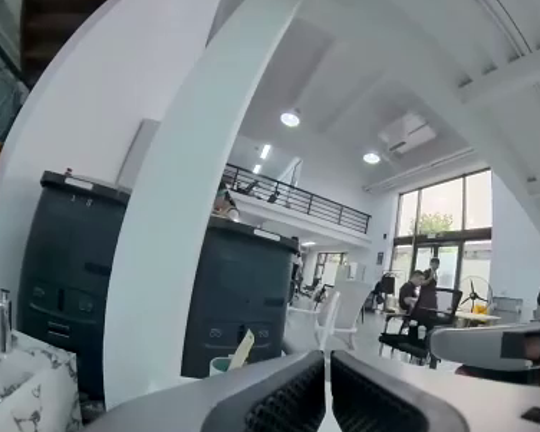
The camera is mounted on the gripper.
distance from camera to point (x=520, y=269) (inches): 86
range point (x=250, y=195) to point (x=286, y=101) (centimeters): 270
